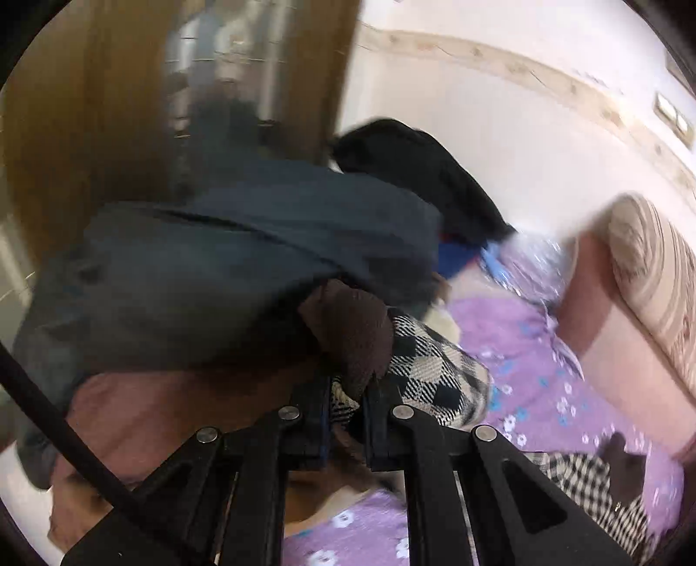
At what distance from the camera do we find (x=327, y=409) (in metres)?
0.08

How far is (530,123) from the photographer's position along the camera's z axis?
0.50m

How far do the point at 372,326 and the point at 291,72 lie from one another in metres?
0.84

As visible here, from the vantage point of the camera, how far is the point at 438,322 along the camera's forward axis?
322mm

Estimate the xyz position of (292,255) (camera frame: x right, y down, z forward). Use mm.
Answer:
(-26, -17, 127)

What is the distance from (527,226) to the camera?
0.64 m

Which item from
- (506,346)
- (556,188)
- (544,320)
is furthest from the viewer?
(556,188)

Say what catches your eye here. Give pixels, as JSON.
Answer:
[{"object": "wooden door", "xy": [86, 109]}]

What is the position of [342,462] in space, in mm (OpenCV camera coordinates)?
(-2, 95, 126)

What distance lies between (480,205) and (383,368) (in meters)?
0.55

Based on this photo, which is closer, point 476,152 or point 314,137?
point 476,152

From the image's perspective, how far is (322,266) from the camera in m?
0.13

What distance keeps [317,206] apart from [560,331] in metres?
0.58

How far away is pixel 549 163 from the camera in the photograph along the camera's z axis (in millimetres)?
517

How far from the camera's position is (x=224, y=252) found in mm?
118

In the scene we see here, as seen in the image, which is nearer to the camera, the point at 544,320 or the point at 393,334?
the point at 393,334

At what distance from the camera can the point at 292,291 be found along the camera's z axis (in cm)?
12.6

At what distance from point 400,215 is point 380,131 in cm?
40.1
